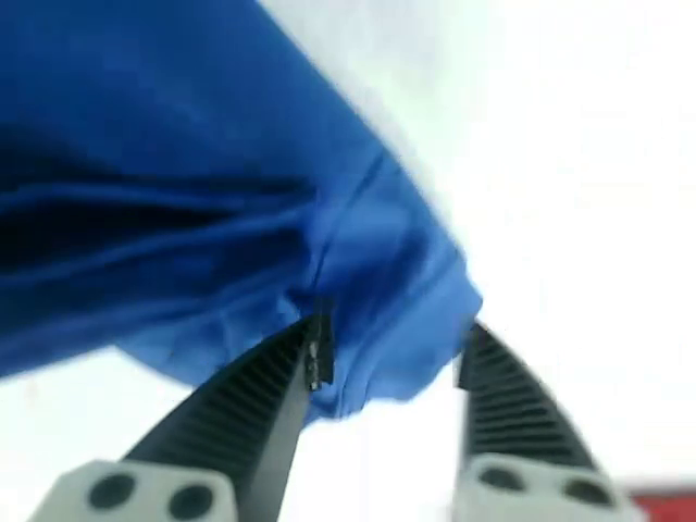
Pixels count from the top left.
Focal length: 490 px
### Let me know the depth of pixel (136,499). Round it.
0.07 meters or so.

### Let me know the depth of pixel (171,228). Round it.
0.14 meters or so.

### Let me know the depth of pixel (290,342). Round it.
0.12 meters or so.

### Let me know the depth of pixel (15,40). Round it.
0.12 meters or so.

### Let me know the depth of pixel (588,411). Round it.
0.20 meters or so.

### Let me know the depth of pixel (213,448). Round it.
0.08 meters or so.

